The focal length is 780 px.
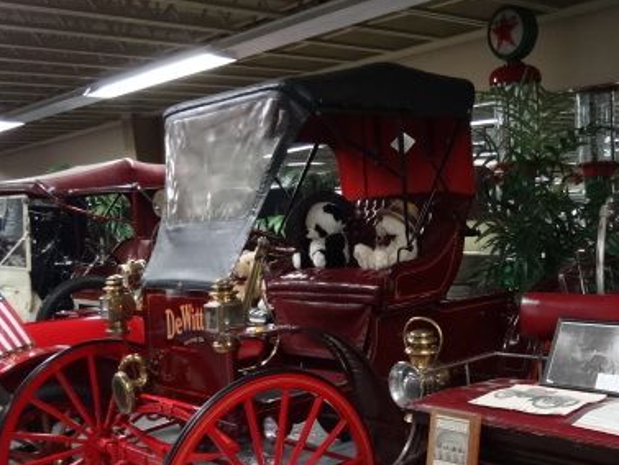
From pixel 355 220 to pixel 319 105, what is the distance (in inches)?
62.2

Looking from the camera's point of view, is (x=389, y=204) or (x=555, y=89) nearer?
(x=389, y=204)

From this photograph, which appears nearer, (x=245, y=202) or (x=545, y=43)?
(x=245, y=202)

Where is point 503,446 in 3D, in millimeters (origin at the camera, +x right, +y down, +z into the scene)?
(610, 673, 2420)

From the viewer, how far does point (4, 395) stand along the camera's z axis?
429 cm

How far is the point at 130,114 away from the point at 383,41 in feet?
20.4

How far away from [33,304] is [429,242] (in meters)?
3.89

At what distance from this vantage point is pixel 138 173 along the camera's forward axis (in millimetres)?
6953

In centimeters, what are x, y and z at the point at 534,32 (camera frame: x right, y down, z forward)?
(219, -195, 743)

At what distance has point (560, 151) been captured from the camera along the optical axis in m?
5.15

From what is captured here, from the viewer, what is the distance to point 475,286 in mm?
5459

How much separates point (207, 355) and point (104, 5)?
18.5 feet

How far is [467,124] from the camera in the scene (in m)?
4.27

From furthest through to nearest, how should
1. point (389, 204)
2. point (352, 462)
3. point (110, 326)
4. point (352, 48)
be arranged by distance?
point (352, 48) → point (389, 204) → point (110, 326) → point (352, 462)

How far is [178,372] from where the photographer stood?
149 inches

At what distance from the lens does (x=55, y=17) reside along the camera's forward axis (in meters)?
8.60

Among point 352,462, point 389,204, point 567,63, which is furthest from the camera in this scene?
point 567,63

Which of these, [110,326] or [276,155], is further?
[110,326]

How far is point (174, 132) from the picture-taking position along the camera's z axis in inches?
157

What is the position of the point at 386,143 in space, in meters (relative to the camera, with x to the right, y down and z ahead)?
(0.46, -0.53, 4.64)

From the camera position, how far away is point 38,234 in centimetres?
727

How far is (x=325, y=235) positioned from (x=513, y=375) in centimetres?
133

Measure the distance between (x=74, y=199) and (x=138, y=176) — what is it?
3.39 feet
